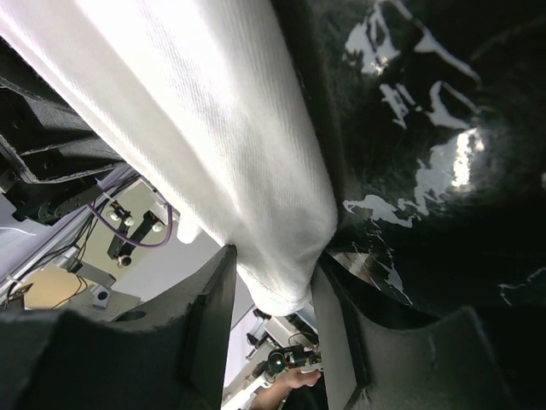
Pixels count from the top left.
Operator: If you stretched a string from the point at 209,165 straight to the point at 192,330, how long would it be, in meters?
Robot: The point at 192,330 lies at a distance from the point at 209,165 of about 0.053 m.
Operator: The point at 209,165 is how far from the camera, in meters?
Robot: The point at 209,165 is at a depth of 0.106 m.
Operator: Tell me the distance from the viewpoint to the point at 159,210. Report lengths in meters.
Robot: Measured from the camera, the point at 159,210 is 1.473 m away.
Operator: Which of the point at 192,330 or the point at 191,193 is the shorter distance from the camera?
Robot: Of the point at 192,330 and the point at 191,193, the one in front from the camera's view is the point at 192,330.
Operator: Let me know the depth of the point at 246,272. Report lengths in meters.
Robot: The point at 246,272 has a depth from the camera of 0.149 m.
Operator: How far is the point at 311,90 from where the picture was taken, in meters?
Robot: In camera coordinates, the point at 311,90 has a depth of 0.061 m.
Operator: What's the distance to the point at 304,224 from the camera position, in meters?
Robot: The estimated depth of the point at 304,224 from the camera is 0.108 m.
